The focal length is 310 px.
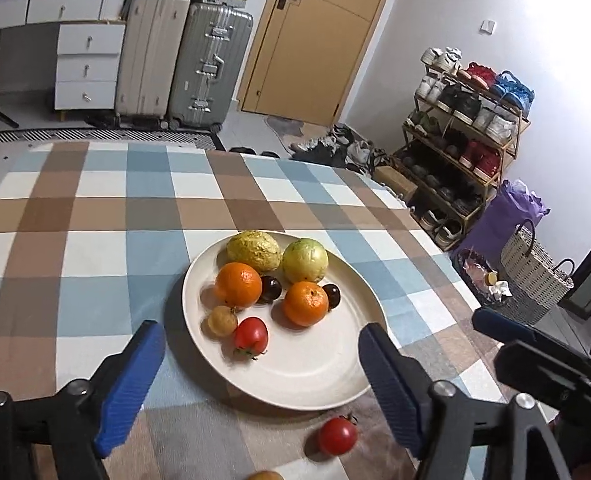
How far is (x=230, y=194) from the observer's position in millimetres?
421

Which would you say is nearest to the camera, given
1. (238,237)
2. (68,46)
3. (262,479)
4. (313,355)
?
(262,479)

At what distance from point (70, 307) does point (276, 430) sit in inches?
7.76

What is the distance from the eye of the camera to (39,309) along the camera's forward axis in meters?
0.187

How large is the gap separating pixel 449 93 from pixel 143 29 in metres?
1.615

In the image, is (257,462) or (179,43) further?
(179,43)

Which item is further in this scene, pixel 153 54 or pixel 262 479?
pixel 153 54

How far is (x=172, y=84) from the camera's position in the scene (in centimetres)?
141.2

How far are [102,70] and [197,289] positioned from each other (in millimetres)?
1544

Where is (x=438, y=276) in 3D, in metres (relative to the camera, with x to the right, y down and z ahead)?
(0.234, 0.059, 0.460)

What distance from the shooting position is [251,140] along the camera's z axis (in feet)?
5.955

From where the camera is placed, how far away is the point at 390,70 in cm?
211.2

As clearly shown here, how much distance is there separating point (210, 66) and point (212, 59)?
0.041m

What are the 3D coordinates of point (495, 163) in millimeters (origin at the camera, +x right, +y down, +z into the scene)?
(1057, -393, 1322)

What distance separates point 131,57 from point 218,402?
1.618m

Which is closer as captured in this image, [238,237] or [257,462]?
[257,462]

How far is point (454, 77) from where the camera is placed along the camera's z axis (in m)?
1.378

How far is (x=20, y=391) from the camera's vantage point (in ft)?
0.434

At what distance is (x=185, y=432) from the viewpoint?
0.174 metres

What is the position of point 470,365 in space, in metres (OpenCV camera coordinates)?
(0.233, 0.160, 0.329)

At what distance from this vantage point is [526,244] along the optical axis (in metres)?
0.908

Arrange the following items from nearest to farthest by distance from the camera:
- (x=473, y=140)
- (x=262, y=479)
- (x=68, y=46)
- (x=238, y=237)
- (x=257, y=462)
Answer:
(x=262, y=479) < (x=257, y=462) < (x=238, y=237) < (x=68, y=46) < (x=473, y=140)

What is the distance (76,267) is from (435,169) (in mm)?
1846
